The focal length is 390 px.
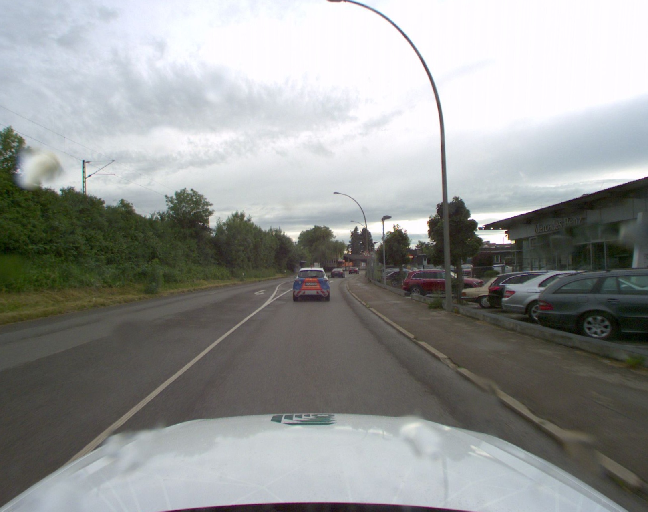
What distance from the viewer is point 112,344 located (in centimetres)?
735

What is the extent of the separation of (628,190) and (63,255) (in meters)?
27.6

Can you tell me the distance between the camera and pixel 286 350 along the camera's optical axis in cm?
706

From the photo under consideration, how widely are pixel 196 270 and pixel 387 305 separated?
75.0 feet

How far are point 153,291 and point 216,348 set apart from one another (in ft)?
50.4

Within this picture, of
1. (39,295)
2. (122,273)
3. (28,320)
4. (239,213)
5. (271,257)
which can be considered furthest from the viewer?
(271,257)

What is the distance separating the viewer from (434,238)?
62.4 ft

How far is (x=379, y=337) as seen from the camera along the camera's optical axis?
831cm

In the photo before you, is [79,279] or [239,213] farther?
[239,213]

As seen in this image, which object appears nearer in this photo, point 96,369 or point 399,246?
point 96,369

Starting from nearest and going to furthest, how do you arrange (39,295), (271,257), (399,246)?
(39,295)
(399,246)
(271,257)

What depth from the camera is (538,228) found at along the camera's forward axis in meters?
30.3

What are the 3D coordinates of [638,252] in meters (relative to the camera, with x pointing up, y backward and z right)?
(0.13, -20.15, 15.24)

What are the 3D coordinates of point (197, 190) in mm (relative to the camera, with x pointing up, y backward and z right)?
(6204, -36956, -12396)

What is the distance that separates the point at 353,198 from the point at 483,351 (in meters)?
38.2

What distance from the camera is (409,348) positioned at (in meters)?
7.36

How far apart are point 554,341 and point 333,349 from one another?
3938mm

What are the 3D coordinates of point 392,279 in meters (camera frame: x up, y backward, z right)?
(-2.04, -33.95, 5.76)

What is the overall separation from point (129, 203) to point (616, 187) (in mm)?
28922

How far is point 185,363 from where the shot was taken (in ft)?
19.3

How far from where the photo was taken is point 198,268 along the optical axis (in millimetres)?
33897

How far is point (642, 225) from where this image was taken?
20.1 metres

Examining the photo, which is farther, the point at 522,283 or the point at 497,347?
the point at 522,283
